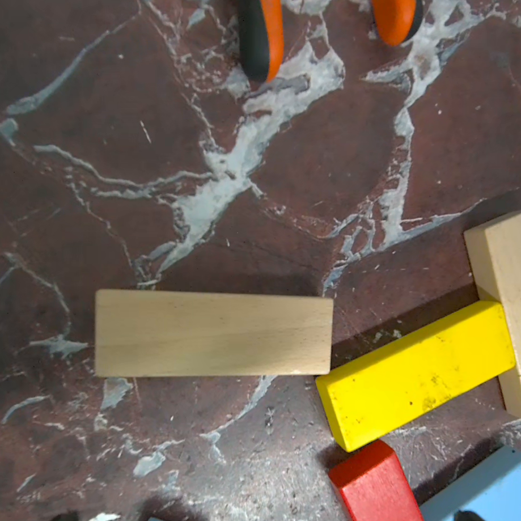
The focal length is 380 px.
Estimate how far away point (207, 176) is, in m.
0.15
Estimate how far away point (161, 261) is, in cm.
15.2
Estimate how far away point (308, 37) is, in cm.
15.8
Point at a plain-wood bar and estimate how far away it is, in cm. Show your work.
Location: (214, 333)
Endpoints: (95, 333), (331, 338)
Size in the image = √((331 - 95)² + (338 - 333)²) = 236 px
True size ≈ 9.0 cm
Distance from the camera = focal length × true size / size in the image = 380 × 9.0 / 236 = 14.5 cm
